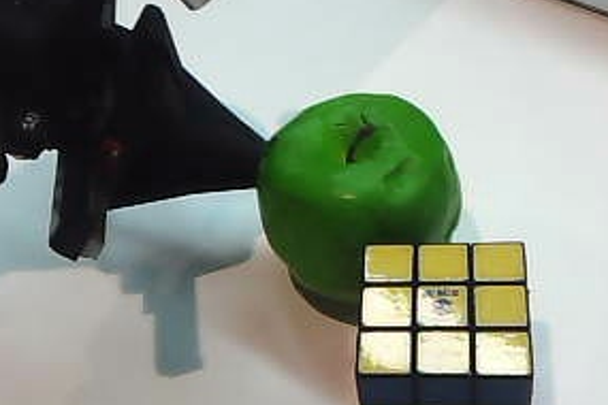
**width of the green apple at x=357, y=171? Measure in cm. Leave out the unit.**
7.7

